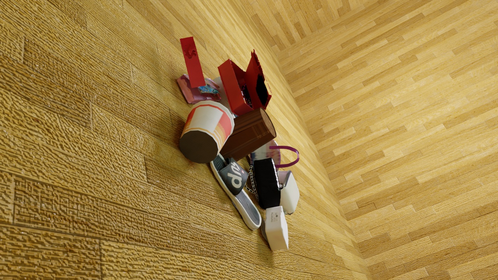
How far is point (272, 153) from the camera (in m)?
1.234
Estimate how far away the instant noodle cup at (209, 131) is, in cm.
87.9
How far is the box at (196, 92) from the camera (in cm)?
110.9
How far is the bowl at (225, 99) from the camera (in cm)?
129.2
